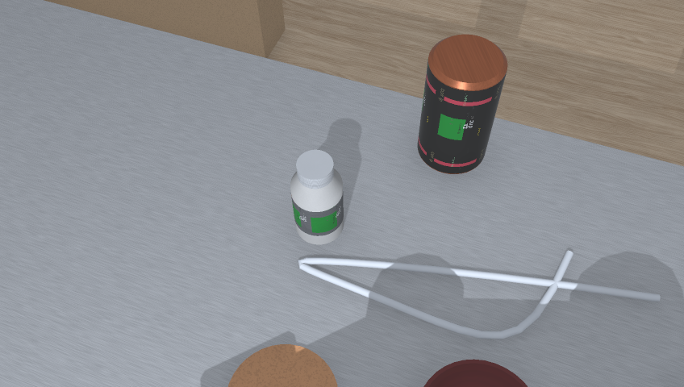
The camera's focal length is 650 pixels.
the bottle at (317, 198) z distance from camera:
53 centimeters
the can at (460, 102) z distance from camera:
54 centimeters
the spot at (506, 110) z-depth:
175 centimeters
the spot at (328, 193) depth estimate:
53 centimeters
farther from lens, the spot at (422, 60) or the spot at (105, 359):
the spot at (422, 60)
